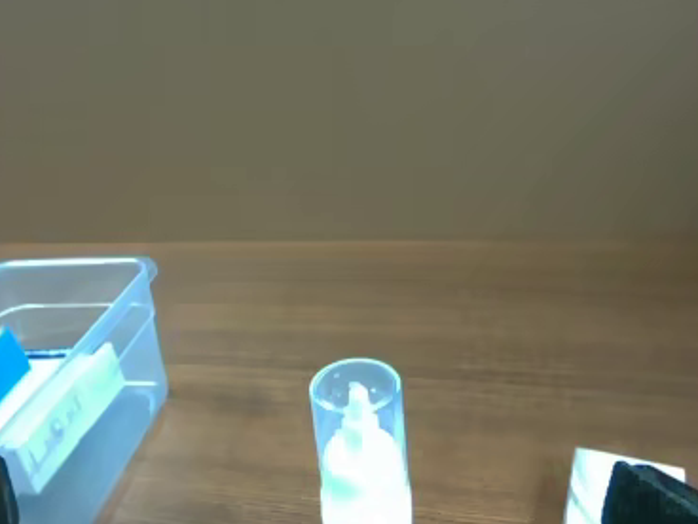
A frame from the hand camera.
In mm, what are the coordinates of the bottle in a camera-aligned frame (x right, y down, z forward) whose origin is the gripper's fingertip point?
(9, 4, 100)

